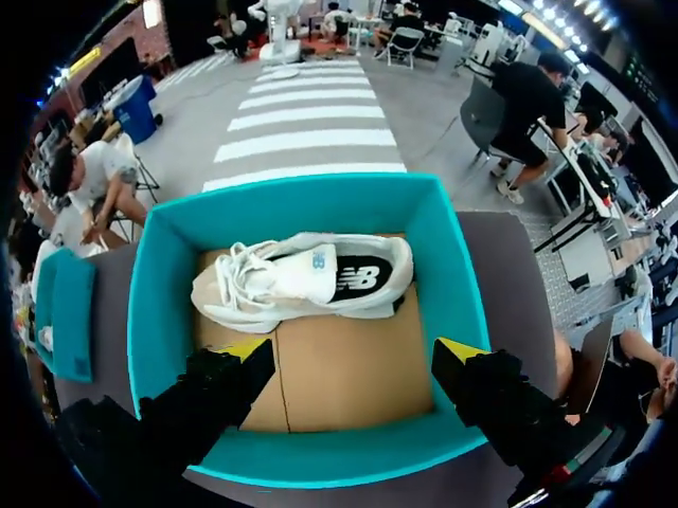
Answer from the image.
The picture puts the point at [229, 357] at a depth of 75 millimetres.
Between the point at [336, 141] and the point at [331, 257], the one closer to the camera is the point at [331, 257].
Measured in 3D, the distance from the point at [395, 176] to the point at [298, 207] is 122 millimetres.
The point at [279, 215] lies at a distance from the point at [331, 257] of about 100 millimetres.
